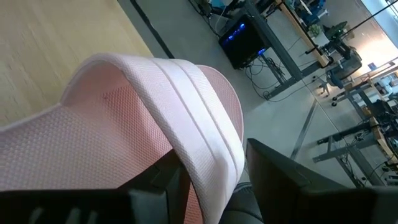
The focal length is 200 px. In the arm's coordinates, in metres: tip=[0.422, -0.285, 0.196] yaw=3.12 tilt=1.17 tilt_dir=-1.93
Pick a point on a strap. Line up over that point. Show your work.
Strap: pixel (199, 133)
Going straight down, the gripper lands at: (222, 146)
Error right in the picture ≈ -0.021 m
Error up in the picture ≈ -0.004 m
Picture right, in the arm's axes = (cos(yaw), sin(yaw)) = (cos(3.12), sin(3.12)) = (-1.000, 0.022)
Picture up, in the arm's axes = (-sin(yaw), cos(yaw)) = (-0.022, -1.000)
Move = error right · picture right + error up · picture up = -0.021 · (-1.000, 0.022) + (-0.004) · (-0.022, -1.000) = (0.021, 0.004) m
New position = tip + move = (0.422, -0.285) + (0.021, 0.004) = (0.443, -0.281) m
Distance to move = √(0.021² + 0.004²) = 0.021 m
Lined up before the move (within 0.02 m)? 0.021 ≥ 0.02, so no
